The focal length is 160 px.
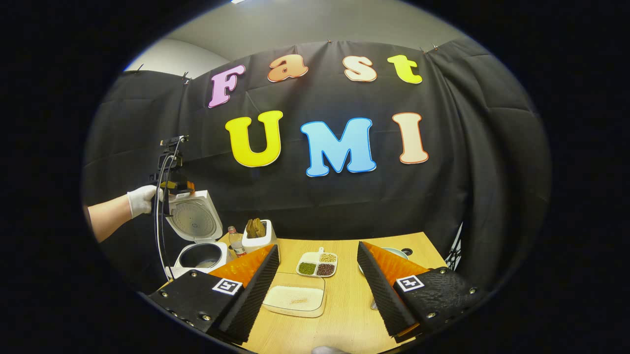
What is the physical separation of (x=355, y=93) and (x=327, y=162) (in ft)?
1.412

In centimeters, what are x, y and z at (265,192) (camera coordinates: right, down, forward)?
(-26.4, 7.4, 79.4)

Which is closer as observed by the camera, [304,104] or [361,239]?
[304,104]

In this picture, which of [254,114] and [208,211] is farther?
[254,114]

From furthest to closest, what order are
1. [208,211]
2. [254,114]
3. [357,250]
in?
[254,114], [357,250], [208,211]

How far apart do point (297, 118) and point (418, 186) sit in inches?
28.36

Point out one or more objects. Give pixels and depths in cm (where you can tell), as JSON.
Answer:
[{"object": "round dish", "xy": [393, 251]}, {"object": "white chopstick holder", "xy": [258, 235], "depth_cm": 54.5}, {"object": "white rice cooker", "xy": [199, 255], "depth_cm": 43.3}, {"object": "wooden table", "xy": [344, 320]}, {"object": "small bottle", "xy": [236, 242], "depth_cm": 51.5}]

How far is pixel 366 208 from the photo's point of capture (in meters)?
0.759

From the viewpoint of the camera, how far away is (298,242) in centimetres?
72.5

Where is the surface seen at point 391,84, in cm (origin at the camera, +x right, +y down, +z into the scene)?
(40.7, -58.6, 62.9)

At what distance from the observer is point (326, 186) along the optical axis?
0.766m

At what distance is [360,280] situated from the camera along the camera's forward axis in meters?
0.430

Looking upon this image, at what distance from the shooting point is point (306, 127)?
28.21 inches

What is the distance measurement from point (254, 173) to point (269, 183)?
10.4 centimetres

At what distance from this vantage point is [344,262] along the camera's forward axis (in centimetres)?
54.6

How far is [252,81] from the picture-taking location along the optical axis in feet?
2.214

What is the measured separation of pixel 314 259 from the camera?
0.571 meters

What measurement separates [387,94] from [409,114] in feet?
0.554
